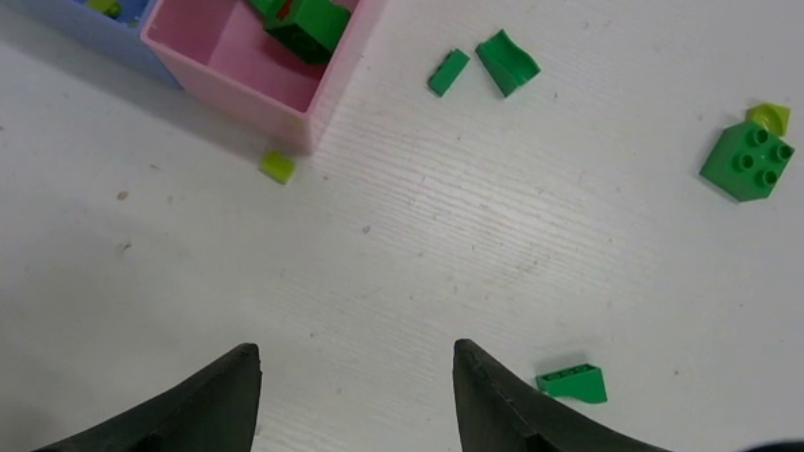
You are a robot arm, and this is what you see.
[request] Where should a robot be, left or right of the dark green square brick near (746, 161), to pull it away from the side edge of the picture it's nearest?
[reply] Left
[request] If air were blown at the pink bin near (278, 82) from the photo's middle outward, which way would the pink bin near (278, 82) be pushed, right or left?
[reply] Left
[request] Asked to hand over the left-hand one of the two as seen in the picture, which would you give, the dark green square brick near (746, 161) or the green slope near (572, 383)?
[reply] The green slope
